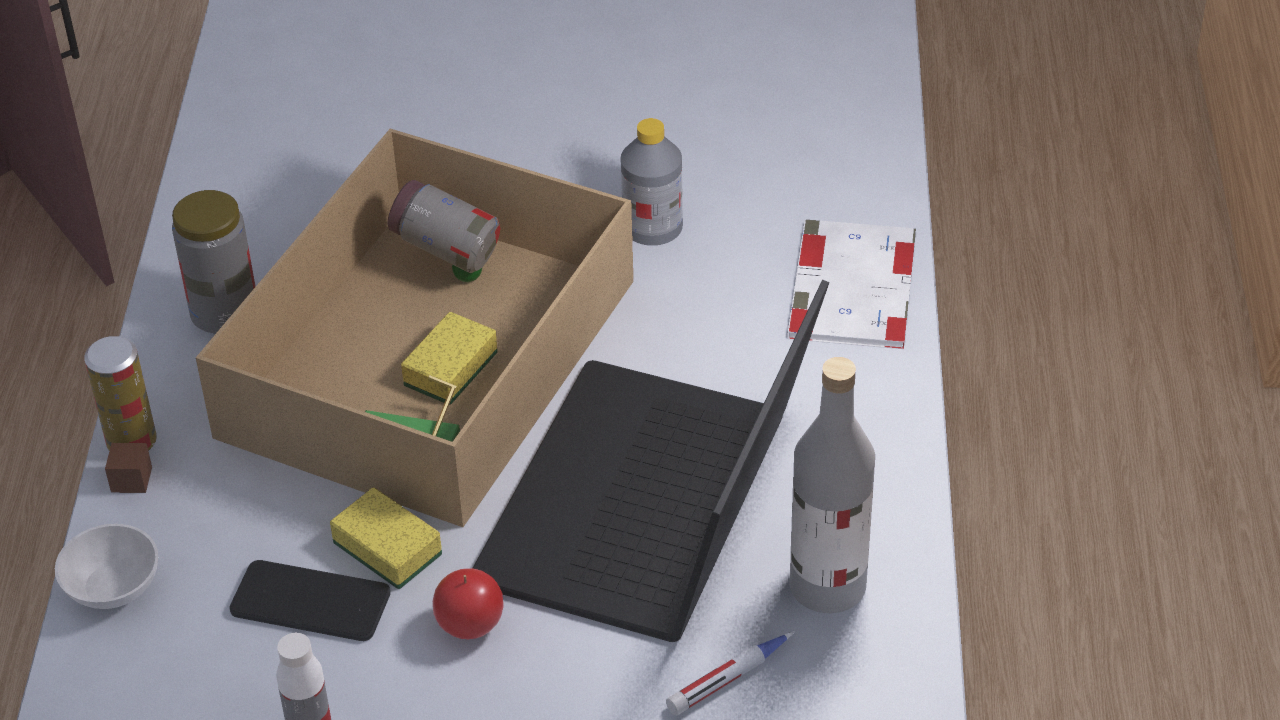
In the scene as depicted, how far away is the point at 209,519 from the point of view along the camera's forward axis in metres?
2.496

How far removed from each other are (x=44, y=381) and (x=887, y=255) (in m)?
1.435

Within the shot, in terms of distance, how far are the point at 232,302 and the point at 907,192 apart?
0.783 m

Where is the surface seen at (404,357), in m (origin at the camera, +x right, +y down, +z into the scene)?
(-0.255, -0.003, 2.652)

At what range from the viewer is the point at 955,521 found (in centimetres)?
335.7

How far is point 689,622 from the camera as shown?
2388 millimetres

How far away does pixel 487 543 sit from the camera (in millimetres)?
2449

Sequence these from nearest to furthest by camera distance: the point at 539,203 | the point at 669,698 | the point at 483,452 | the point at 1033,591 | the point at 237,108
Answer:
1. the point at 669,698
2. the point at 483,452
3. the point at 539,203
4. the point at 237,108
5. the point at 1033,591

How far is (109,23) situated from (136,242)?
1.889 feet

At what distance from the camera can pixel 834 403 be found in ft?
7.278

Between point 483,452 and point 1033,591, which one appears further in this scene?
point 1033,591

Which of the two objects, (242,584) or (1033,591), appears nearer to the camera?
(242,584)

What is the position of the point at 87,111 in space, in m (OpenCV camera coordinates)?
(-0.909, -0.409, 4.028)

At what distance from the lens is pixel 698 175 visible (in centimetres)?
286.0

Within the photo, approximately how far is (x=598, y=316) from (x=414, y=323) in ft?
0.671

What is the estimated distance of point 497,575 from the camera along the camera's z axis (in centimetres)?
242.0

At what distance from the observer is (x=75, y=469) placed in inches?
136.21
